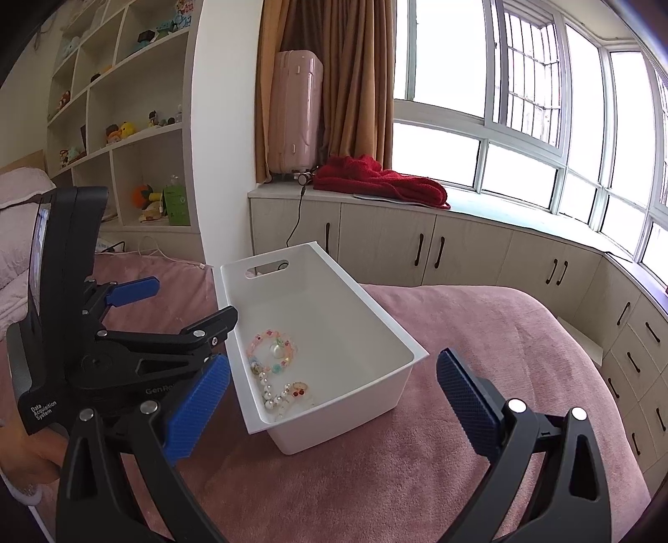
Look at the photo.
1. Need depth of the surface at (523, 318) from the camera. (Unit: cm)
38.5
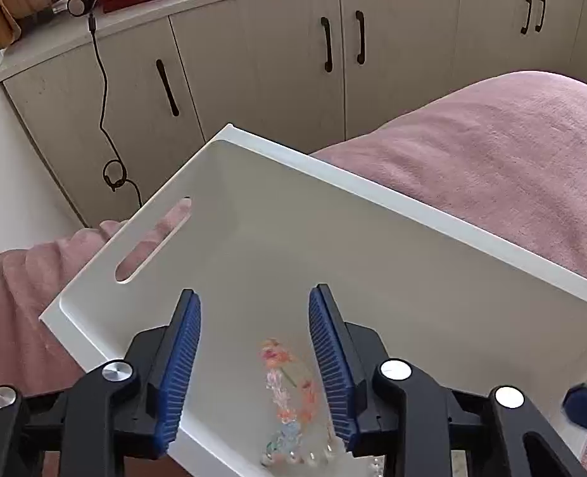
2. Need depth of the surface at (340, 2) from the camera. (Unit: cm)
69.6
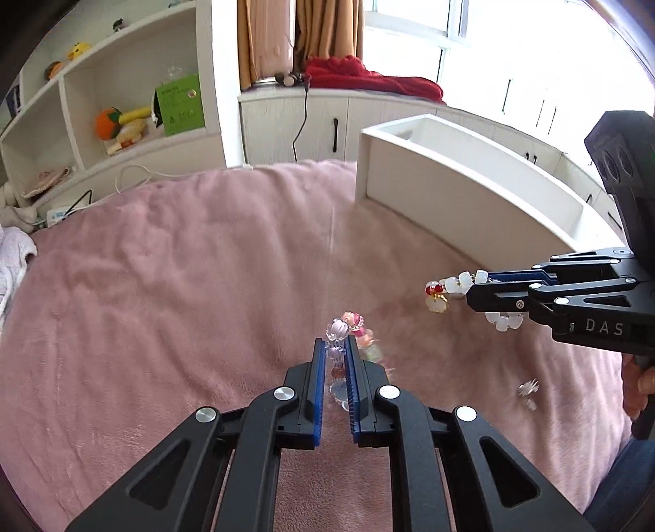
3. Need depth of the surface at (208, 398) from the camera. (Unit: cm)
16.1
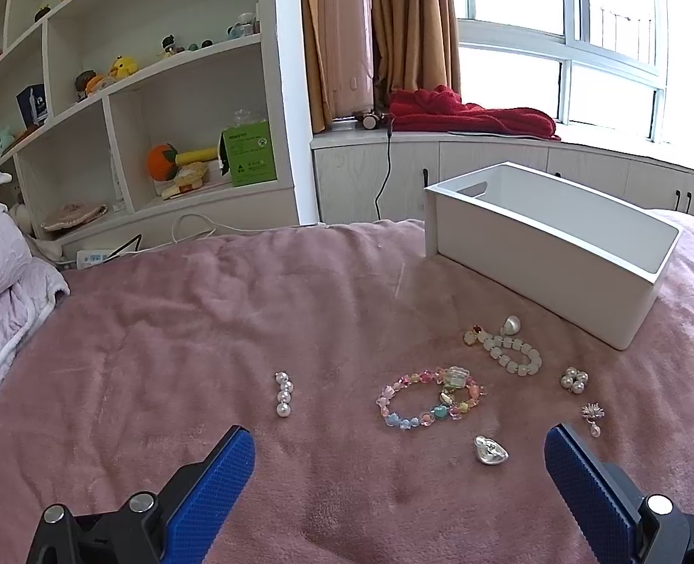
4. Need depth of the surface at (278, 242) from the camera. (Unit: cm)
57.0
